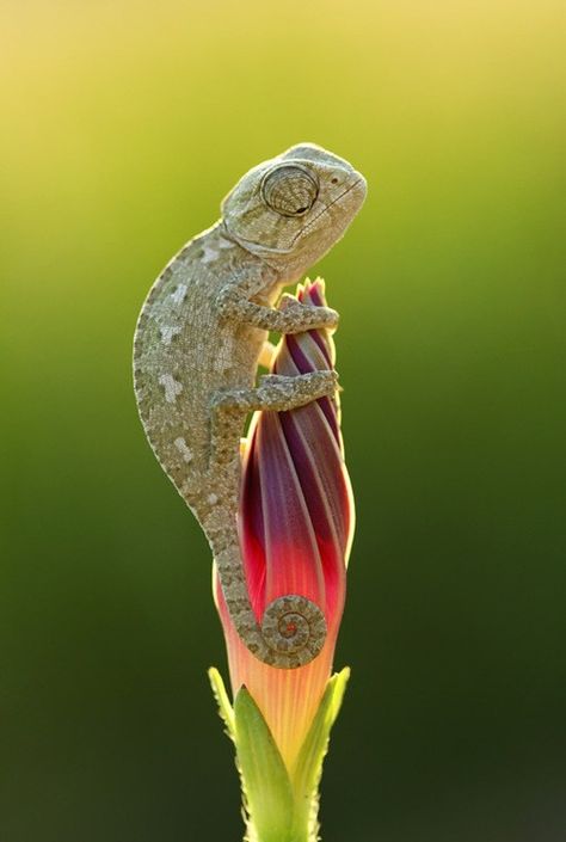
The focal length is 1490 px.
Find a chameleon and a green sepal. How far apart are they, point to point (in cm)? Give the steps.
Chameleon: pixel (227, 358), depth ≈ 14.5 cm
Green sepal: pixel (315, 755), depth ≈ 13.5 cm
Gap across the image ≈ 3.7 cm
Depth gap = 14.5 - 13.5 = 1.0 cm
Straight-line distance = √(gap across the image² + depth gap²) = √(3.7² + 1.0²) = 3.8 cm
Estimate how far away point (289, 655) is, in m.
0.14
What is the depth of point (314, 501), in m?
0.13
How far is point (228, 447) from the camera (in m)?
0.14
